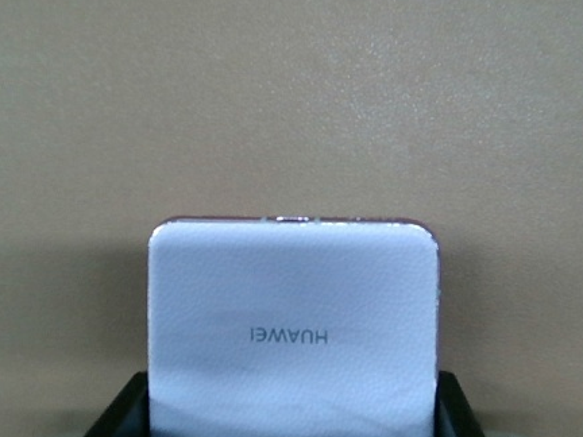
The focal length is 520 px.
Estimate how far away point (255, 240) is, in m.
0.13
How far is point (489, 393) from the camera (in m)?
0.14
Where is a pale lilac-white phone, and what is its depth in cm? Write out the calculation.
Position in the image: (293, 325)
Endpoints: (149, 364), (436, 364)
Apparent size = 436 - 149 = 287 px
Actual size ~ 7.0 cm
Distance from the camera = focal length * actual size / apparent size = 520 * 7.0 / 287 = 12.7 cm
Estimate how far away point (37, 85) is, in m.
0.15
